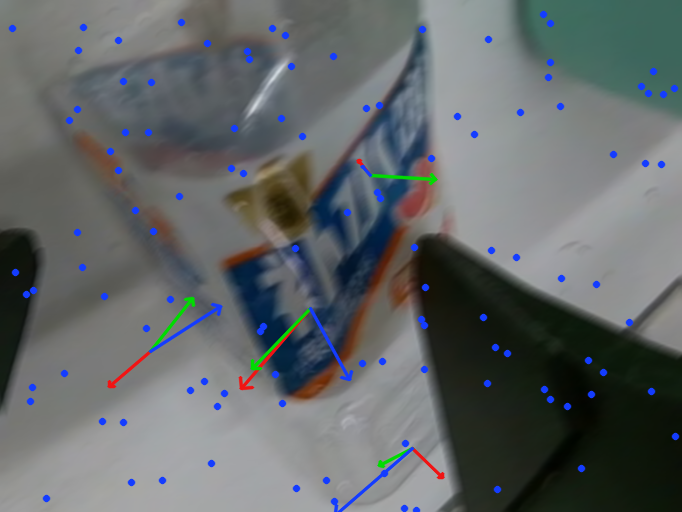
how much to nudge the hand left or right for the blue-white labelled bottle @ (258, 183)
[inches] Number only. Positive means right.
0.3

